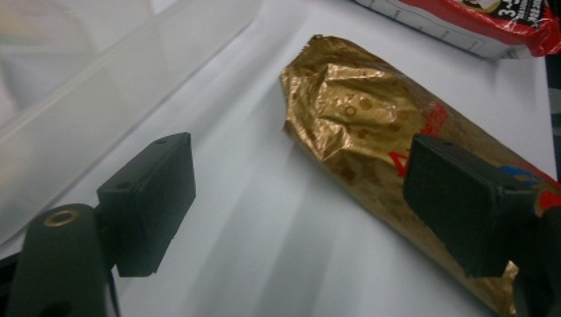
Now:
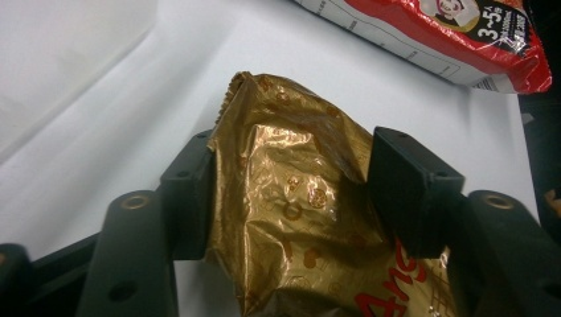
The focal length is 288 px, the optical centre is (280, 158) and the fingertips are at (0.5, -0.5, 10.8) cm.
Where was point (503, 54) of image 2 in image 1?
[520, 27]
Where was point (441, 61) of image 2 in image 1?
[469, 37]
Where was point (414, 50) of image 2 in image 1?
[446, 30]
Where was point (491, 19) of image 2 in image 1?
[510, 2]
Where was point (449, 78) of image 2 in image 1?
[477, 52]
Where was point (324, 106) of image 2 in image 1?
[373, 57]
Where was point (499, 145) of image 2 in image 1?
[521, 101]
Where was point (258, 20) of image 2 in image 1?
[325, 12]
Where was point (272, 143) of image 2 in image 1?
[336, 74]
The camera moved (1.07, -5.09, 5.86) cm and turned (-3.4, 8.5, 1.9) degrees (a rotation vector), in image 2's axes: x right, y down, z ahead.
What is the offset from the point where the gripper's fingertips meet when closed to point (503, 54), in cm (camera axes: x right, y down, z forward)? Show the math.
Same point in image 1: (520, 27)
Lens distortion: small
Corrected for the turn = (520, 27) rotated by (3.4, -8.5, -1.9) degrees = (456, 14)
Shift in x = 456 - 503 = -47 px
Pixels from centre = 456 - 280 = 176 px
Depth = (focal length * move right - pixels from centre * move ahead) / shift = (288 * 1.07 - 176 * 5.86) / (-47) = (308.16 - 1031.36) / (-47) = -723.2 / (-47) = 15.4 cm
Right of the camera = (x - centre x) * depth / focal length = (503 - 280) * 15.4 / 288 = 11.9 cm
Down from the camera = (y - centre y) * depth / focal length = (54 - 158) * 15.4 / 288 = -5.6 cm
From the fingertips = (right, down, depth) - fingertips = (11.9, -5.6, 15.4) - (0.5, -0.5, 10.8) = (11.4, -5.1, 4.6) cm
Between the fingers? no
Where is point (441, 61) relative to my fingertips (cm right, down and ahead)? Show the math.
Same point in image 1: (469, 37)
Lens distortion: small
Corrected for the turn = (469, 37) rotated by (3.4, -8.5, -1.9) degrees = (413, 22)
Shift in y = 22 - 61 = -39 px
Pixels from centre = 22 - 158 = -136 px
Depth = (focal length * move down - pixels from centre * move ahead) / shift = (288 * (-5.09) - (-136) * 5.86) / (-39) = (-1465.92 - (-796.96)) / (-39) = -668.96 / (-39) = 17.2 cm
Right of the camera = (x - centre x) * depth / focal length = (441 - 280) * 17.2 / 288 = 9.6 cm
Down from the camera = (y - centre y) * depth / focal length = (61 - 158) * 17.2 / 288 = -5.8 cm
From the fingertips = (right, down, depth) - fingertips = (9.6, -5.8, 17.2) - (0.5, -0.5, 10.8) = (9.1, -5.3, 6.4) cm
Between the fingers? no
